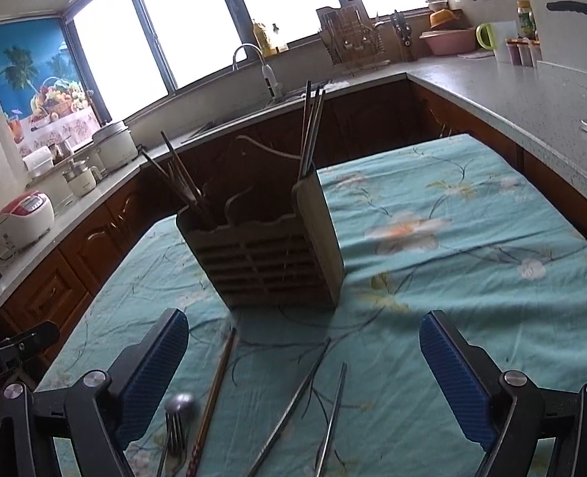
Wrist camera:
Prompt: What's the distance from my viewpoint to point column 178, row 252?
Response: 58.5 cm

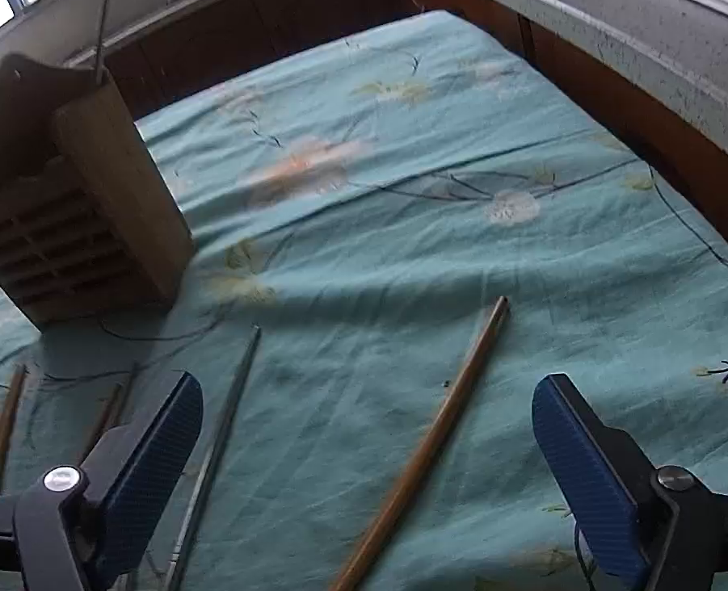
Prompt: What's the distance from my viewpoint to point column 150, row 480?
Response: 8.4 cm

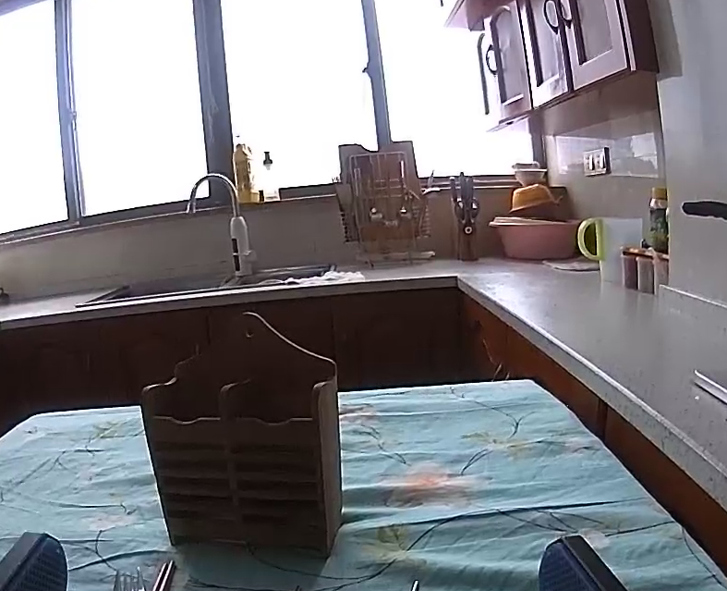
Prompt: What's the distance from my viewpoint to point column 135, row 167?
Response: 220.8 cm

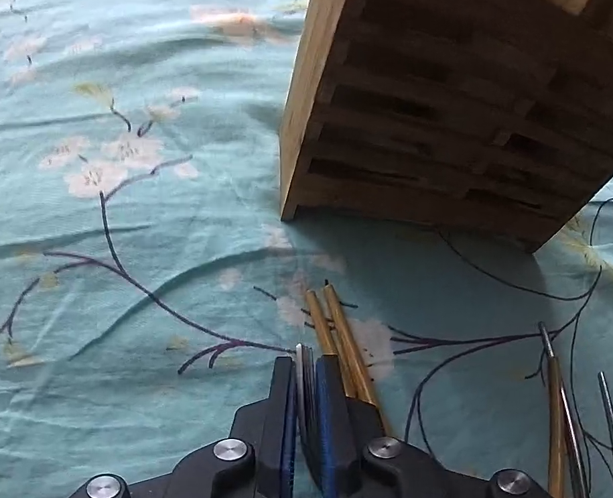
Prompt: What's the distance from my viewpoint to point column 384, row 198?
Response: 15.8 cm

